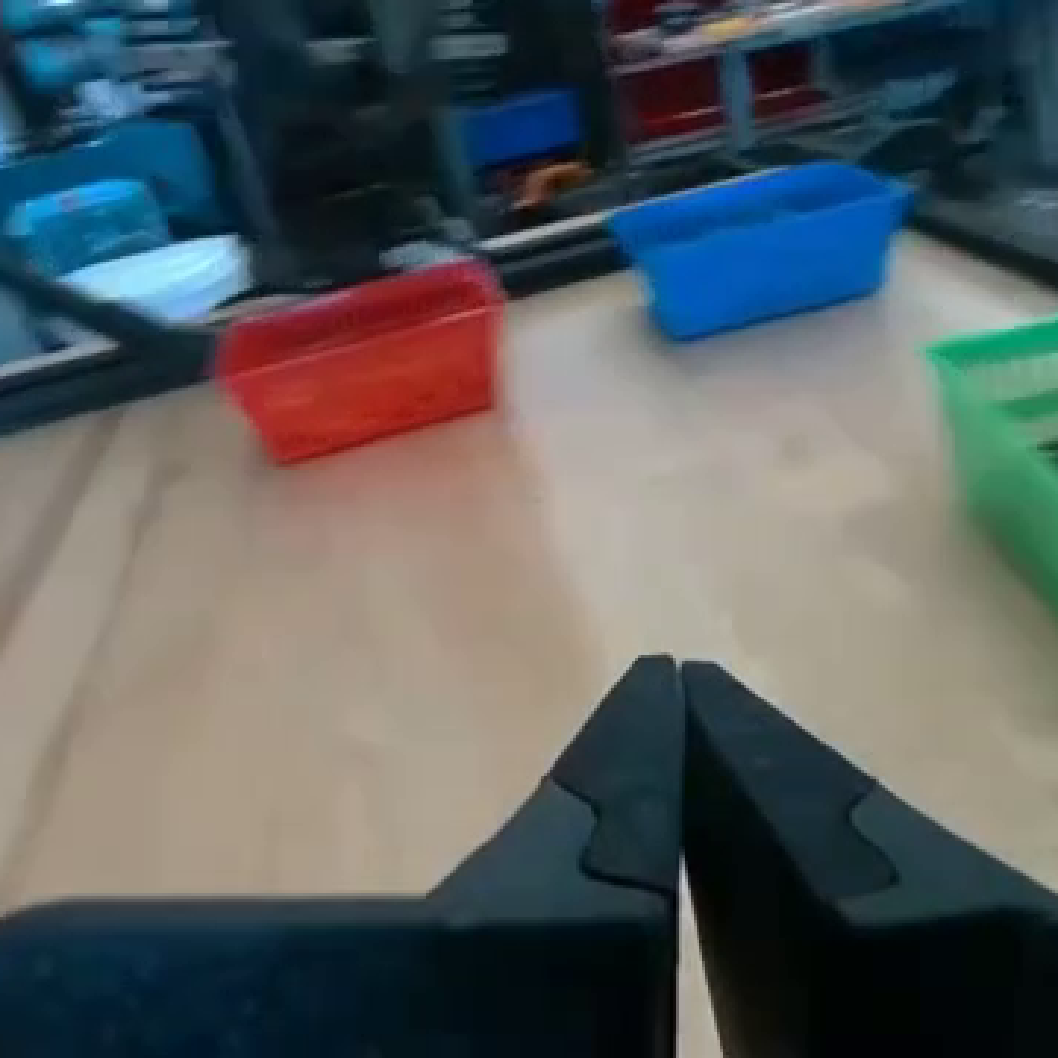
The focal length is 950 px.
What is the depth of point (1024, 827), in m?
0.235
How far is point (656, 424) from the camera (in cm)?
46.9
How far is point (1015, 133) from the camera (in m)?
3.476
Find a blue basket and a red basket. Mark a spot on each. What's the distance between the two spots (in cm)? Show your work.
Blue basket: at (762, 248), depth: about 52.2 cm
Red basket: at (365, 365), depth: about 48.6 cm
Offset in the image plane: about 22.1 cm
Depth offset = 52.2 - 48.6 = 3.6 cm
Straight-line distance = sqrt(offset in the image plane^2 + depth offset^2) = sqrt(22.1^2 + 3.6^2) = 22.4 cm
